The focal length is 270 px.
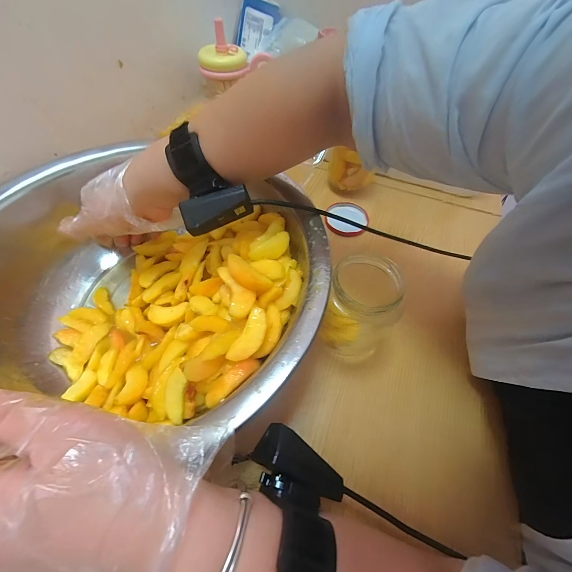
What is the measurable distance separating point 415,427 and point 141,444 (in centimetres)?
28.3

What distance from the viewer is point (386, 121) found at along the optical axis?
0.210 m

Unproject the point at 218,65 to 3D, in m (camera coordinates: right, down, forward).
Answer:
(-0.133, -0.432, 0.536)

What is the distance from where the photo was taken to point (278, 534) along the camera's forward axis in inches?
6.20

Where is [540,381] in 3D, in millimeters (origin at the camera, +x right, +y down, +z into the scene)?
(216, 81, 231)

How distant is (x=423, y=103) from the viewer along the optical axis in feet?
0.613

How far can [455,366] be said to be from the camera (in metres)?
0.322

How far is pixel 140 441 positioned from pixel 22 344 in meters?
0.256

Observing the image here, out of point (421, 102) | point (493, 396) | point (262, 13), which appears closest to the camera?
point (421, 102)

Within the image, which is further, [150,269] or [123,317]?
[150,269]

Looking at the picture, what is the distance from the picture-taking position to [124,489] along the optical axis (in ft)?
0.403

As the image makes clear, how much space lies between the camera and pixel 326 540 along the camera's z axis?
163 millimetres

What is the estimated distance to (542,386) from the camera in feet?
0.757

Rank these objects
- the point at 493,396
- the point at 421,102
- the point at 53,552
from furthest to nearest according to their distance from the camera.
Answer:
1. the point at 493,396
2. the point at 421,102
3. the point at 53,552

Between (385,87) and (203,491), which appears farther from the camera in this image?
(385,87)

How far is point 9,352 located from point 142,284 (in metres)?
0.140

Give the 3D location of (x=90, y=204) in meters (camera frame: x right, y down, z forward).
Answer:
(-0.209, -0.086, 0.292)

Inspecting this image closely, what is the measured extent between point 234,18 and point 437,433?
105.1cm

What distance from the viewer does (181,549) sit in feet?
0.407

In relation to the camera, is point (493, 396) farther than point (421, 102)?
Yes

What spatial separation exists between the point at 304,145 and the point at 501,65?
0.517 ft

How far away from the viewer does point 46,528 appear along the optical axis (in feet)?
0.361

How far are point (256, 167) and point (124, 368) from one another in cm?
25.7
